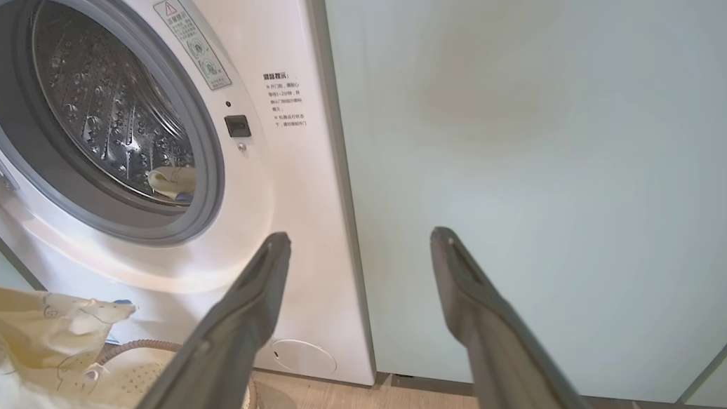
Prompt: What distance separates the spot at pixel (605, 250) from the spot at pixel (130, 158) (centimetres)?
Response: 63.0 centimetres.

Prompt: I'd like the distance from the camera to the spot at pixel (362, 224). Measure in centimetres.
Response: 35.5 centimetres.

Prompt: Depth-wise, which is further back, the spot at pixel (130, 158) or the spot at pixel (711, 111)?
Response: The spot at pixel (130, 158).

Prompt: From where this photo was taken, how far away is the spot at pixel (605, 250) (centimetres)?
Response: 32.3 centimetres.

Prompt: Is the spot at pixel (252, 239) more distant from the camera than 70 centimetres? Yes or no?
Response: No.

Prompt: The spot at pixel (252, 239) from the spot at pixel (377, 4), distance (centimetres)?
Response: 30.4 centimetres.

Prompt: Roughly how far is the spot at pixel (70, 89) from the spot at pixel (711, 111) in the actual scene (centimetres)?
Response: 69.0 centimetres.

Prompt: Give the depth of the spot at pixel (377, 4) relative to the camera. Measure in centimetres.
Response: 23.3 centimetres.

